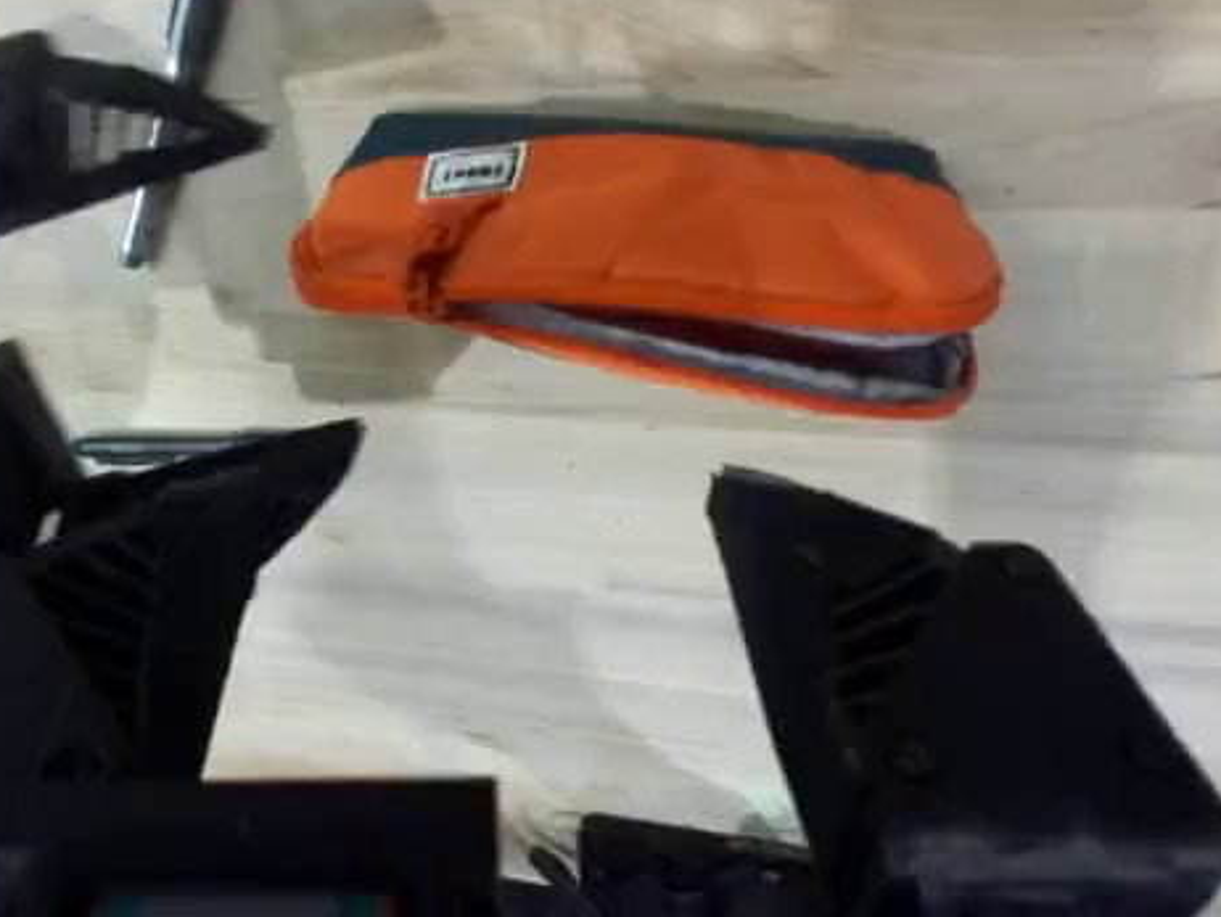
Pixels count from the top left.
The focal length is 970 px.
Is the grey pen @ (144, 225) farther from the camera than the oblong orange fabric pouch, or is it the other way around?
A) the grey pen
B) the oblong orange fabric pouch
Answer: A) the grey pen
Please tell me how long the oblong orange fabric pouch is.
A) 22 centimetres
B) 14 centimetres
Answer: A) 22 centimetres
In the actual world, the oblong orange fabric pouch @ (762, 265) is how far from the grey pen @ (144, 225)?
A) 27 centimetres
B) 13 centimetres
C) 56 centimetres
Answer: A) 27 centimetres
